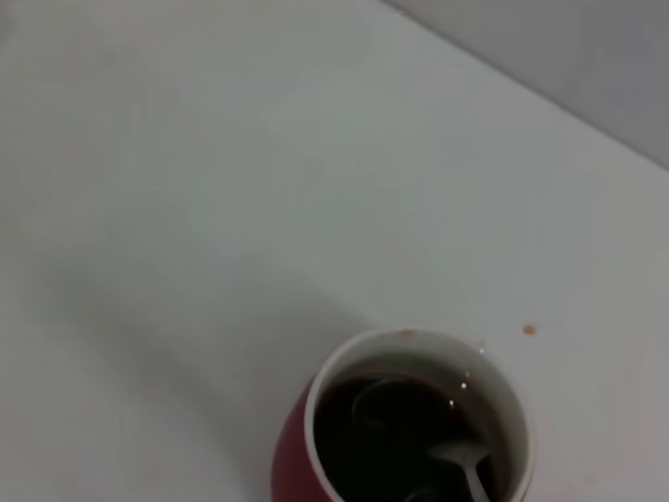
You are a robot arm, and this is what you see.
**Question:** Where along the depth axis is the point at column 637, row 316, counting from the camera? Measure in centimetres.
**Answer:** Approx. 39.9cm.

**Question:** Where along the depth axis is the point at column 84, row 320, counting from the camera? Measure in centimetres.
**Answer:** Approx. 35.4cm.

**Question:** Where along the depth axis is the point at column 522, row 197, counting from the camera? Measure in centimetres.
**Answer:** Approx. 43.5cm.

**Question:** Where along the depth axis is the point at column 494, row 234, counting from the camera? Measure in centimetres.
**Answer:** Approx. 41.7cm.

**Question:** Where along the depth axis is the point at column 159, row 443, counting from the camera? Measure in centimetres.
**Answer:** Approx. 32.7cm.

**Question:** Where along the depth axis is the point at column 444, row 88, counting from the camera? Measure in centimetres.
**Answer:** Approx. 47.8cm.

